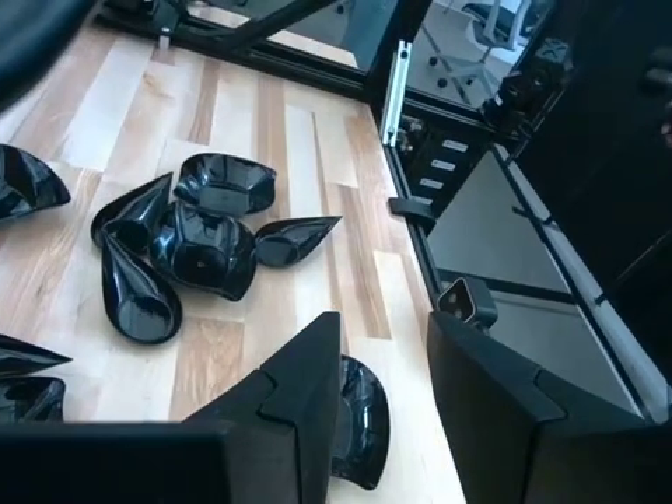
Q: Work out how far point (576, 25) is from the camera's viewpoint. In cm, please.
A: About 246.8 centimetres.
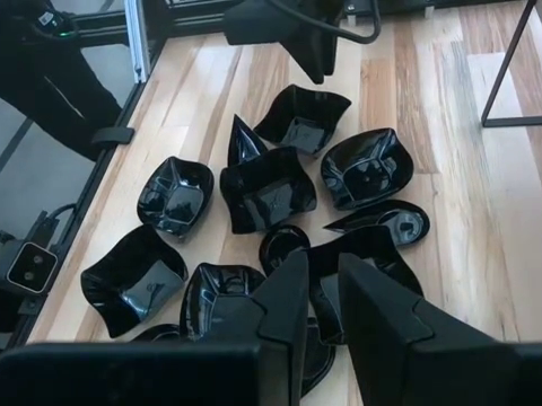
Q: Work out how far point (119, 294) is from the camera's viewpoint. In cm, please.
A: About 35.6 centimetres.
